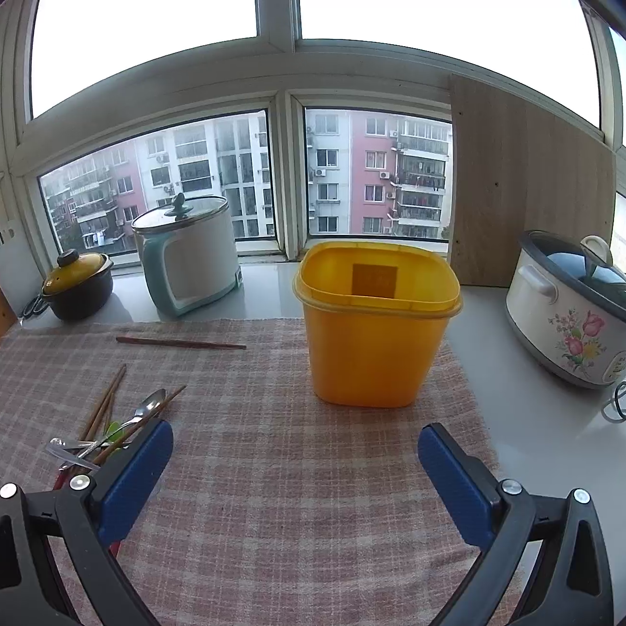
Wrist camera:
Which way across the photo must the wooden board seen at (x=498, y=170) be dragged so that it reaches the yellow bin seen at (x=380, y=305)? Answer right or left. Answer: left
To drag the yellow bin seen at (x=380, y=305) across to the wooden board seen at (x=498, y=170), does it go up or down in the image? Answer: up
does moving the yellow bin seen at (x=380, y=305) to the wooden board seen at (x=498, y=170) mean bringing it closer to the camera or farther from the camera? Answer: farther
